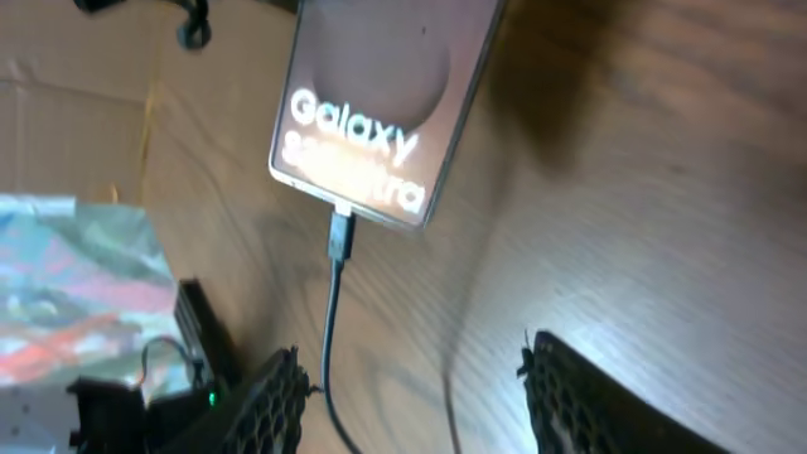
Q1. What distance is the phone at (387,54) from the robot's fingertips? Answer in centimeters. Number only.
A1. 11

